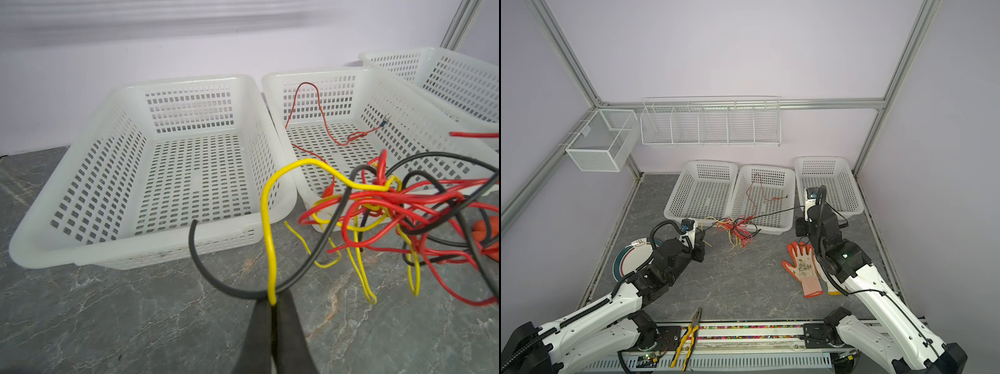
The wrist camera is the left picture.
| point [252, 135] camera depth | 15.1 in |
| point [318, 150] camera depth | 16.4 in |
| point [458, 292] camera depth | 9.2 in |
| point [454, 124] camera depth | 10.9 in |
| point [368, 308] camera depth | 9.3 in |
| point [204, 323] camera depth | 9.6 in |
